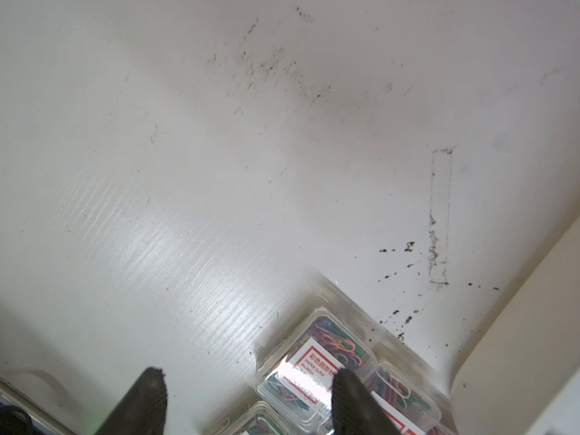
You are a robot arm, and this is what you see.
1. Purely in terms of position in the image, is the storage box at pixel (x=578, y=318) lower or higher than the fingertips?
higher
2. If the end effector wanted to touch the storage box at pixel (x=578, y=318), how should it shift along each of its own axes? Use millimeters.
157 right, 22 down, 48 forward
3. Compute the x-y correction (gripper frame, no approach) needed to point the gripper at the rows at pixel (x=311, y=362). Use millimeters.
39 right, 81 down
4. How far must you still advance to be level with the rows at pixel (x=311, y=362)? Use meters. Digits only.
0.072
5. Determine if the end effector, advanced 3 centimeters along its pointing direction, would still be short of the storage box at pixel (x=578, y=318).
yes
